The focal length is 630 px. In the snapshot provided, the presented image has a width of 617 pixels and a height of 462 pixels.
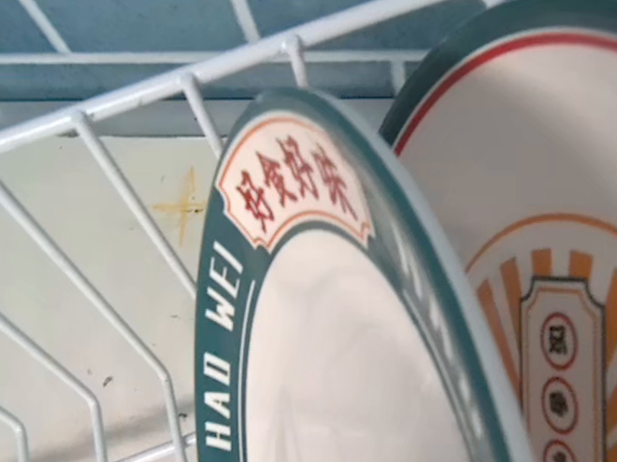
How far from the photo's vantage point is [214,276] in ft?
0.568

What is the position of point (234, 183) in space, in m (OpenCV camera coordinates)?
(-0.015, -0.009, 0.150)

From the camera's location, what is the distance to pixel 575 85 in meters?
0.104

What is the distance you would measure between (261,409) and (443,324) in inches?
4.49

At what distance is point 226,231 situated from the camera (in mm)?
162

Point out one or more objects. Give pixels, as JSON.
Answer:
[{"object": "racked green-lettered plate", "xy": [353, 407]}]

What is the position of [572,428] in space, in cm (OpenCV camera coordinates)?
(5.3, 3.7, 11.7)

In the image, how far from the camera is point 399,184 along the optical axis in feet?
0.254

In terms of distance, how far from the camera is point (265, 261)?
14.8 centimetres

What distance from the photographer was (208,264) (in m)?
0.174

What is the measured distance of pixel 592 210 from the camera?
107 millimetres

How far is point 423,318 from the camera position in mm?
71

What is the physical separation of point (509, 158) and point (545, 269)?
22mm
